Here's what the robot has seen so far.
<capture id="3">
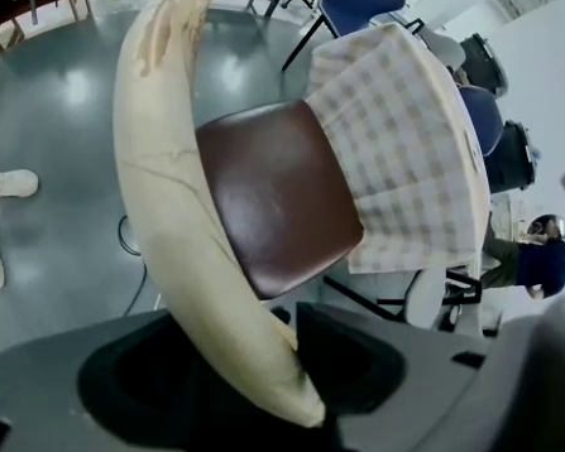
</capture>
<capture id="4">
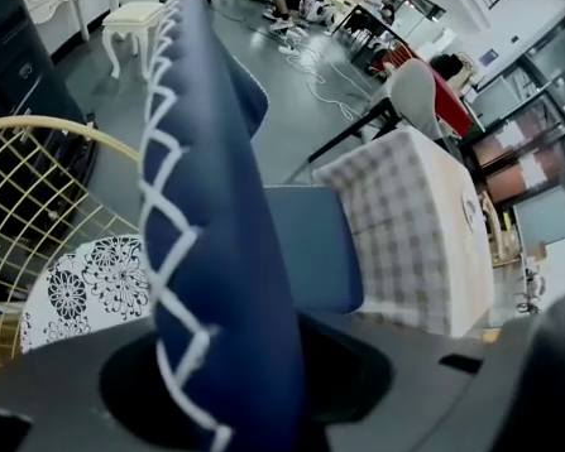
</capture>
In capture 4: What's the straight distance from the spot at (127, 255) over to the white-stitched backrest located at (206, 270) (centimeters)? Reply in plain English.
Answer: The straight-line distance between the spot at (127, 255) and the white-stitched backrest located at (206, 270) is 31.9 centimetres.
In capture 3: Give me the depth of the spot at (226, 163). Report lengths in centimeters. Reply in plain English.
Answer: The estimated depth of the spot at (226, 163) from the camera is 32.3 centimetres.
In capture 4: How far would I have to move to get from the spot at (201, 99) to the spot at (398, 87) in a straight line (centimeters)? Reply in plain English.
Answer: The spot at (201, 99) and the spot at (398, 87) sit about 101.8 centimetres from each other.
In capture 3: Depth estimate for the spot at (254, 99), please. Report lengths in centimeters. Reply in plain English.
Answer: The spot at (254, 99) sits 80.3 centimetres from the camera.
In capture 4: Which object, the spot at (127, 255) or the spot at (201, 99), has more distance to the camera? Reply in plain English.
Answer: Comparing the spot at (201, 99) and the spot at (127, 255), the more distant object is the spot at (127, 255).
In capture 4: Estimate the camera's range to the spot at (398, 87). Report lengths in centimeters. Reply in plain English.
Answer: In camera coordinates, the spot at (398, 87) has a depth of 69.0 centimetres.
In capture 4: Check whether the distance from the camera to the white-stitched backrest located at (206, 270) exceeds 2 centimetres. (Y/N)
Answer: Y
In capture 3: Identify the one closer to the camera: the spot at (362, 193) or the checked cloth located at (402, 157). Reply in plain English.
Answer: In the depth comparison of the spot at (362, 193) and the checked cloth located at (402, 157), the closer one is the checked cloth located at (402, 157).
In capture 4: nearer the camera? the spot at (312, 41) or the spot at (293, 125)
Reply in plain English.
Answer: In the depth comparison of the spot at (312, 41) and the spot at (293, 125), the closer one is the spot at (293, 125).
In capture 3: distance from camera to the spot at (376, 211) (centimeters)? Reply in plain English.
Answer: Seen from the camera, the spot at (376, 211) lies at a depth of 58.7 centimetres.
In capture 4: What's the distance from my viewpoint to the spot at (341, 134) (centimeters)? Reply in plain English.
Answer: The z-distance from the camera to the spot at (341, 134) is 88.2 centimetres.
